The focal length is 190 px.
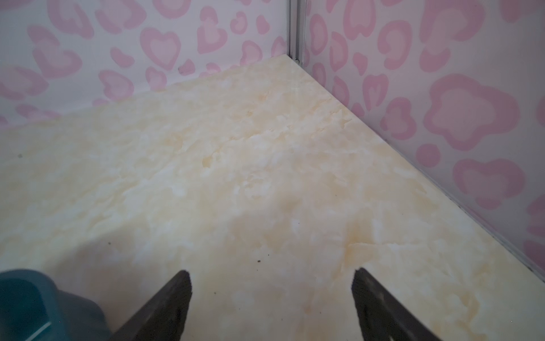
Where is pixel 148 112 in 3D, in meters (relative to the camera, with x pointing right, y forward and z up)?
(-0.228, 0.356, 0.102)

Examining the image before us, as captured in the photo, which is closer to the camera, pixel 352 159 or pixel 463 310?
pixel 463 310

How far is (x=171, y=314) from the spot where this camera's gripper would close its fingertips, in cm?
4.3

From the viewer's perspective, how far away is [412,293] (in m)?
0.164

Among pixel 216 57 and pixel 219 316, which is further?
pixel 216 57

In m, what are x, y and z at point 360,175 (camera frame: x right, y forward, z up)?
(0.112, 0.240, -0.006)

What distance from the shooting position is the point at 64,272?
0.636 feet

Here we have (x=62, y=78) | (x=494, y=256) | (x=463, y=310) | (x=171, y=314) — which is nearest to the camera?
(x=171, y=314)

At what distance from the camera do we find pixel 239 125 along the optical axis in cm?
31.6

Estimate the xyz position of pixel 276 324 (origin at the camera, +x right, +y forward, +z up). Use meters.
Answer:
(0.004, 0.156, -0.117)

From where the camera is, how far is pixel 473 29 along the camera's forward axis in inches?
7.88

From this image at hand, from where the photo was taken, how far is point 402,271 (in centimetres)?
17.4

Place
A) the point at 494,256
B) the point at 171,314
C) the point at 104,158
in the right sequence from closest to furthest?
the point at 171,314 → the point at 494,256 → the point at 104,158

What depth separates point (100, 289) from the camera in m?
0.182

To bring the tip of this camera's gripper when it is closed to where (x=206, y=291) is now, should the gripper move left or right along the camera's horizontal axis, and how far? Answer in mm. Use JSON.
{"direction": "left", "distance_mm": 57}

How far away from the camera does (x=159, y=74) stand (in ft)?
1.387

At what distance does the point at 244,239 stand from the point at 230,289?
0.145 ft

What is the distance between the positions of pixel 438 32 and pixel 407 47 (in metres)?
0.038

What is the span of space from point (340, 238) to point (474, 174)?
0.198m

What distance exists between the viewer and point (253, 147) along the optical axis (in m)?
0.282

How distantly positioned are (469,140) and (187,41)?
19.78 inches

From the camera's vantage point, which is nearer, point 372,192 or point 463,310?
point 463,310

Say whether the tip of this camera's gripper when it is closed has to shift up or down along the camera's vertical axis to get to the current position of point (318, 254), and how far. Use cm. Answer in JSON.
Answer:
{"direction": "down", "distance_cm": 2.6}

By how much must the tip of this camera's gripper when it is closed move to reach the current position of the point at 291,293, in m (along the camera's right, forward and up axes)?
(0.020, 0.074, -0.051)

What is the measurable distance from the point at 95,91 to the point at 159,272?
415 millimetres

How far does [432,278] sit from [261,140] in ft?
0.785

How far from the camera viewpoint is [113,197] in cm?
24.6
